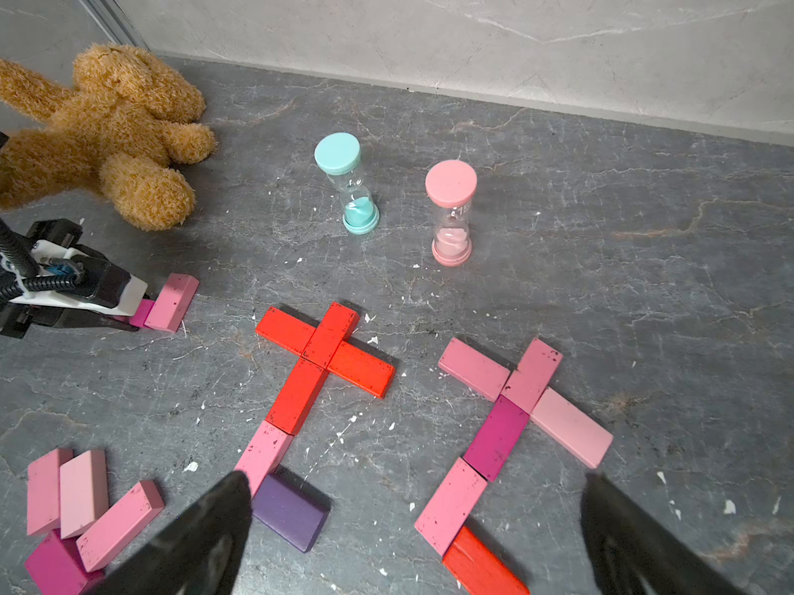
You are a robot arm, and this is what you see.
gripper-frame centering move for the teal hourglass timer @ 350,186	left by 7 centimetres / up by 3 centimetres
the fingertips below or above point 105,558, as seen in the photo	above
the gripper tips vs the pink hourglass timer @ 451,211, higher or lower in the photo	lower
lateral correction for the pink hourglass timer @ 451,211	right
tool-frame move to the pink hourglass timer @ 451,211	right by 2 centimetres / up by 2 centimetres / forward by 23 centimetres
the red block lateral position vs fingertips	right by 4 centimetres
